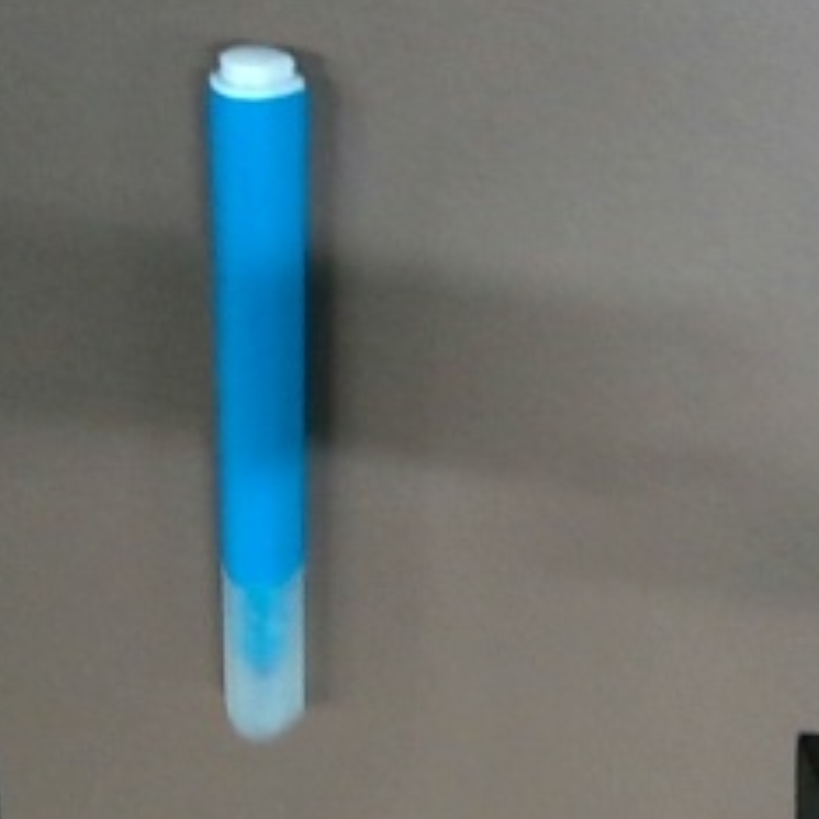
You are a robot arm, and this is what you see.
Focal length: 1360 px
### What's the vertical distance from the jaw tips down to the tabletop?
90 mm

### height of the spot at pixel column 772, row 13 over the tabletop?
0 mm

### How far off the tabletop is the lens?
219 mm

